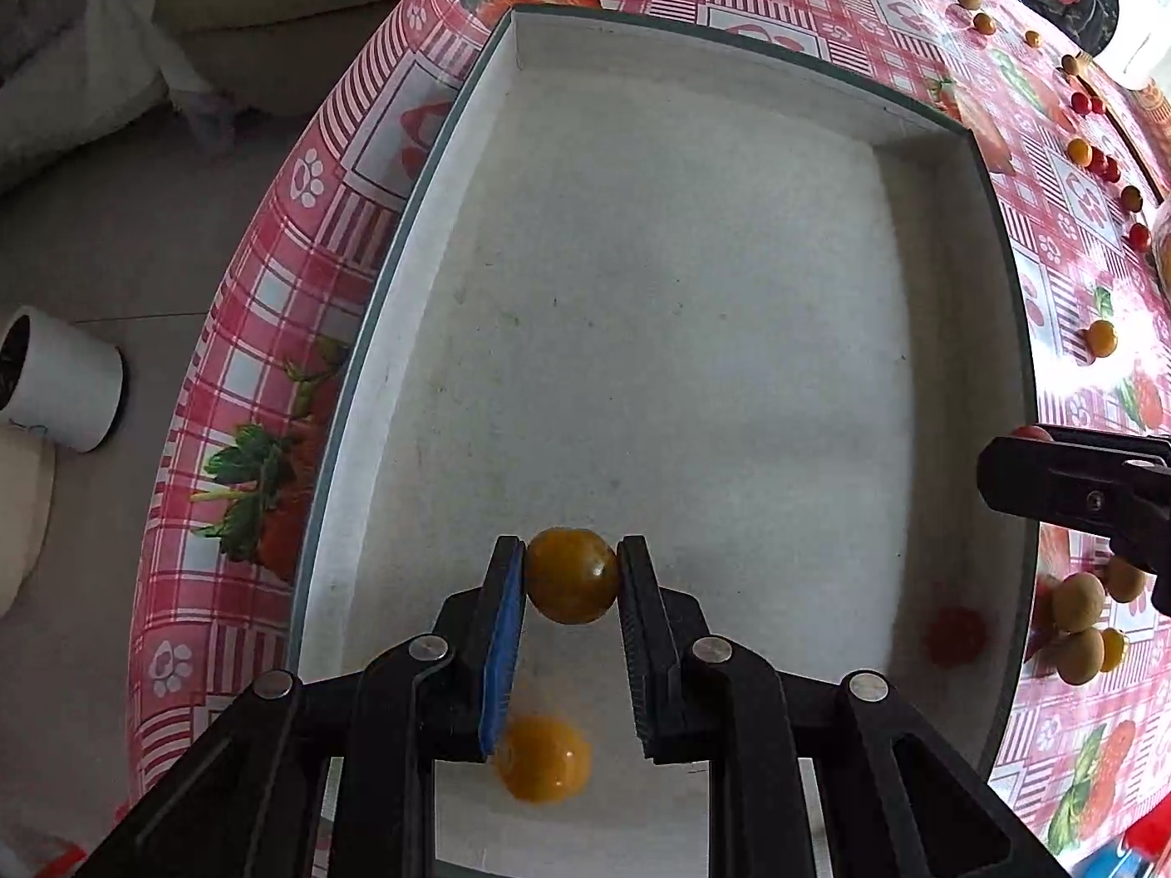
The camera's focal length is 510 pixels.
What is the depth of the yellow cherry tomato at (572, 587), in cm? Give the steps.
Physical size ≈ 2.2 cm
Endpoints: (572, 528), (572, 625)
Size in the image = 625 - 528 = 97 px
Distance from the camera = focal length × physical size / size in the image = 510 × 2.2 / 97 = 11.6 cm
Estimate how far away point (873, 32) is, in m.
0.212
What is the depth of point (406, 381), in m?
0.151
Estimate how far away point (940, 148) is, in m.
0.163
